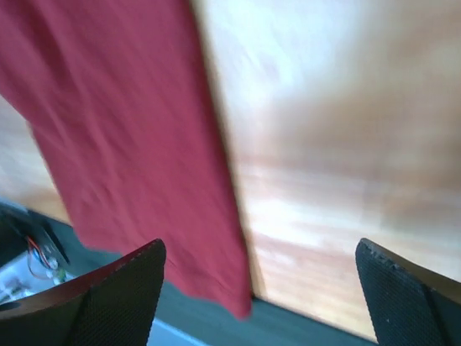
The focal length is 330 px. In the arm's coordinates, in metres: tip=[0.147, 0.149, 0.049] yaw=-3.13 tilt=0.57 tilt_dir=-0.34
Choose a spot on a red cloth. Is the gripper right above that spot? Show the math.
Red cloth: pixel (104, 76)
Where the gripper would land: (298, 200)
Error right in the picture ≈ -0.124 m
Error up in the picture ≈ 0.048 m
Picture right, in the arm's axes = (cos(yaw), sin(yaw)) = (cos(-3.13), sin(-3.13)) = (-1.000, -0.012)
Picture up, in the arm's axes = (-sin(yaw), cos(yaw)) = (0.012, -1.000)
Move = error right × picture right + error up × picture up = -0.124 × (-1.000, -0.012) + 0.048 × (0.012, -1.000) = (0.125, -0.047) m
New position = tip + move = (0.147, 0.149) + (0.125, -0.047) = (0.272, 0.102) m
Distance to move = √(0.125² + (-0.047)²) = 0.134 m
Lined up (within 0.02 m)? 0.134 ≥ 0.02, so no
